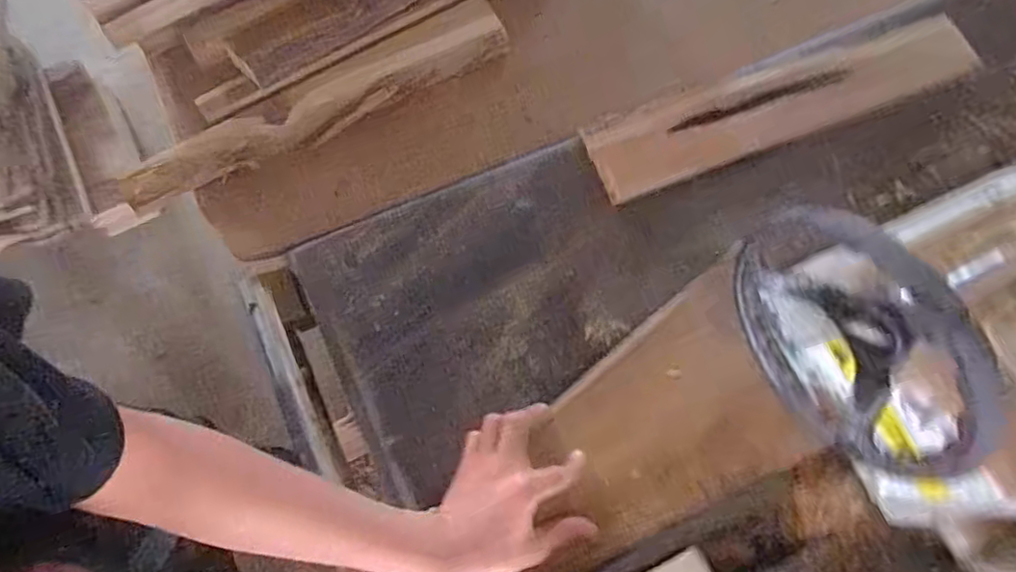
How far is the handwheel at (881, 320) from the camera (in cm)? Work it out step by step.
Endpoints: (743, 237), (994, 451)
Real span ~ 23.0 cm
Span in the image = sqrt((994 - 743)**2 + (451 - 237)**2) = 330 px
Focal length ~ 610 px
Depth = focal length * real span / span in the image = 610 * 23.0 / 330 = 42.5 cm
